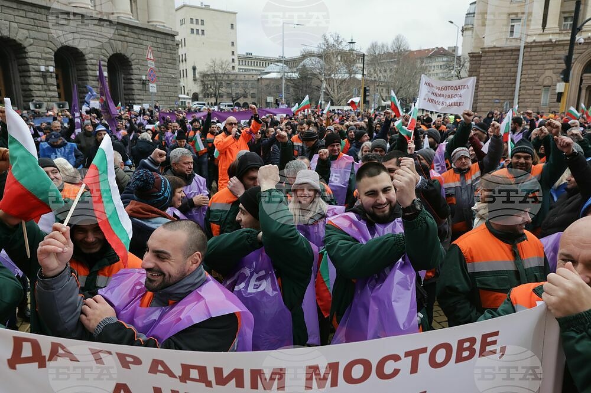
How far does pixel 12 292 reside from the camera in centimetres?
194

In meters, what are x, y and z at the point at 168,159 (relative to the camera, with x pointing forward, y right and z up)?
(6.74, -2.18, 0.65)

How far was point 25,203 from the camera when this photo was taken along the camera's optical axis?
200cm

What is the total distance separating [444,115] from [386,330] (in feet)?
56.0

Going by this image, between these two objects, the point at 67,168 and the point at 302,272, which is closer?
the point at 302,272

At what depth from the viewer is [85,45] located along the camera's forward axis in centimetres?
2514

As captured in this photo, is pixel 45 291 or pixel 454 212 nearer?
pixel 45 291

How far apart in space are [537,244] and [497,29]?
112 ft

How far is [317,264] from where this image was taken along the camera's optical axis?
8.64 ft

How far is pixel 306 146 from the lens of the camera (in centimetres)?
725

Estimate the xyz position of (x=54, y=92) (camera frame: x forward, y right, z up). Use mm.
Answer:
(23141, -14258, 6125)

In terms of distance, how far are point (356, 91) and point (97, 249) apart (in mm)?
45636

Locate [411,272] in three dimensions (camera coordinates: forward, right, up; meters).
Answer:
(1.99, 0.59, -0.39)

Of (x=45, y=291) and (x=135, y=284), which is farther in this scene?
(x=135, y=284)

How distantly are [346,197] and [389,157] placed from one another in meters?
1.99

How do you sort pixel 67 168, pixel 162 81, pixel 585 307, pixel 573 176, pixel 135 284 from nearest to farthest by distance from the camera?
pixel 585 307 < pixel 135 284 < pixel 573 176 < pixel 67 168 < pixel 162 81

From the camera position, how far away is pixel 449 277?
89.6 inches

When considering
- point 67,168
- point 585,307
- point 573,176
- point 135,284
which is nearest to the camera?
point 585,307

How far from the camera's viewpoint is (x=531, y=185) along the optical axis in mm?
2789

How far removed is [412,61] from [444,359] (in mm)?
64614

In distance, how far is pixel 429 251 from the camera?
6.13ft

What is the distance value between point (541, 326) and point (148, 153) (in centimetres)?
742

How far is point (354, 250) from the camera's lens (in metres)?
2.09
